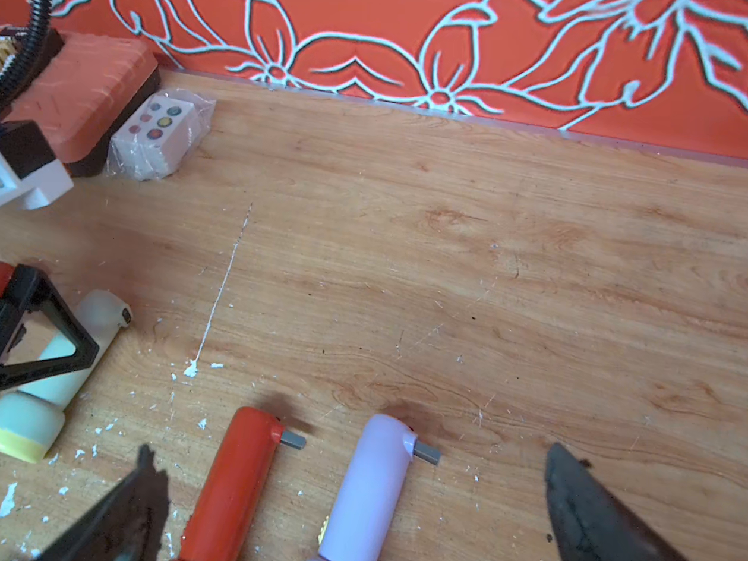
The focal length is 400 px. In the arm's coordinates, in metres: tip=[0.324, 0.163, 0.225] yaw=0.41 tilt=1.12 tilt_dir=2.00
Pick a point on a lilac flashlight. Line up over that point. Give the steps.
Lilac flashlight: pixel (365, 500)
Going straight down, the gripper lands at: (364, 545)
Error right in the picture ≈ 0.001 m
Error up in the picture ≈ 0.022 m
Picture right, in the arm's axes = (cos(yaw), sin(yaw)) = (cos(0.41), sin(0.41)) = (0.917, 0.399)
Picture up, in the arm's axes = (-sin(yaw), cos(yaw)) = (-0.399, 0.917)
Move = error right * picture right + error up * picture up = 0.001 * (0.917, 0.399) + 0.022 * (-0.399, 0.917) = (-0.008, 0.021) m
New position = tip + move = (0.324, 0.163) + (-0.008, 0.021) = (0.316, 0.184) m
Distance to move = sqrt((-0.008)^2 + 0.021^2) = 0.022 m
Lined up before the move (within 0.02 m)? 0.022 >= 0.02, so no
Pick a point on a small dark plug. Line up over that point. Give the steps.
Small dark plug: pixel (125, 313)
Going straight down, the gripper lands at: (364, 545)
Error right in the picture ≈ -0.208 m
Error up in the picture ≈ 0.156 m
Picture right, in the arm's axes = (cos(yaw), sin(yaw)) = (cos(0.41), sin(0.41)) = (0.917, 0.399)
Picture up, in the arm's axes = (-sin(yaw), cos(yaw)) = (-0.399, 0.917)
Move = error right * picture right + error up * picture up = -0.208 * (0.917, 0.399) + 0.156 * (-0.399, 0.917) = (-0.253, 0.060) m
New position = tip + move = (0.324, 0.163) + (-0.253, 0.060) = (0.071, 0.223) m
Distance to move = sqrt((-0.253)^2 + 0.060^2) = 0.260 m
Lined up before the move (within 0.02 m)? 0.260 >= 0.02, so no
